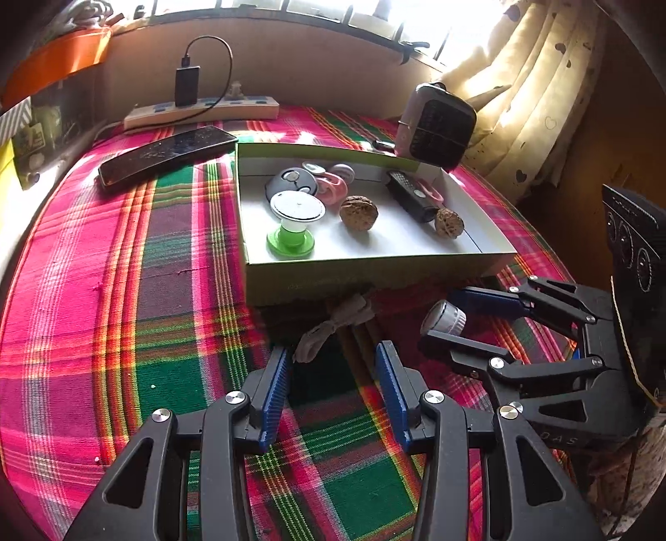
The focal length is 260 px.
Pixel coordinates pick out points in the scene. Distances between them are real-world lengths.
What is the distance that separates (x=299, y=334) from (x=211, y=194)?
144mm

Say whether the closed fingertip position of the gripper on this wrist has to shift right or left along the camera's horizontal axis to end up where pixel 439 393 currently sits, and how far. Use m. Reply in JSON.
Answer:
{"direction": "right", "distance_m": 0.037}

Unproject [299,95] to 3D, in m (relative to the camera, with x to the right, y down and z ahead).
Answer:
(-0.075, -0.415, 0.453)

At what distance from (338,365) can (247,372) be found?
0.158 ft

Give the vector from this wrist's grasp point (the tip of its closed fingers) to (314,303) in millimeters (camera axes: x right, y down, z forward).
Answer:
(-11, -23, 21)

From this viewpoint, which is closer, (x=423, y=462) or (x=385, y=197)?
(x=423, y=462)

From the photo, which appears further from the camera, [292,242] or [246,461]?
[292,242]

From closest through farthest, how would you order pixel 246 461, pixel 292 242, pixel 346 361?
pixel 246 461
pixel 346 361
pixel 292 242

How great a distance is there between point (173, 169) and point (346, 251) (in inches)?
7.54

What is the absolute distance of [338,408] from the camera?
0.386 feet

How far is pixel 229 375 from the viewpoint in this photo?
0.373 ft

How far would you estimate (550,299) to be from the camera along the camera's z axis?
0.123 metres

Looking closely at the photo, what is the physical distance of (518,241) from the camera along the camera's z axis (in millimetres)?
315

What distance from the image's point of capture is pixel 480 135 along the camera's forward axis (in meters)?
0.553

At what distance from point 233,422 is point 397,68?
0.710 m

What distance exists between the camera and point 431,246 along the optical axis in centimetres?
22.2

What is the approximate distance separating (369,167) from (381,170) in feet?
0.055

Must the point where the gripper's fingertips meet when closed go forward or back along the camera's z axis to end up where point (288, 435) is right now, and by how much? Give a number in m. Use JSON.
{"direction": "back", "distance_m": 0.027}

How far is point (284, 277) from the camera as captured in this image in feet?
0.403

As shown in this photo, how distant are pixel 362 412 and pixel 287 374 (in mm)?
45

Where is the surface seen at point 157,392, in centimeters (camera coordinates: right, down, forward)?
(-8.5, 5.3, 9.6)

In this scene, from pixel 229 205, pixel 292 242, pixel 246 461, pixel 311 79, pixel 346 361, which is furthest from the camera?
pixel 311 79

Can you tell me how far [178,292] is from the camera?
131 mm

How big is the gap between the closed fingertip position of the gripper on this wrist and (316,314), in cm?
2.6

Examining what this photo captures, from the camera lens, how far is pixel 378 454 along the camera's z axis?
0.348 feet

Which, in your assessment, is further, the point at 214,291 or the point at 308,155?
the point at 308,155

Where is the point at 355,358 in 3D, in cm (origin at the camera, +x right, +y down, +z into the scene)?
(1.2, 4.2, 13.8)
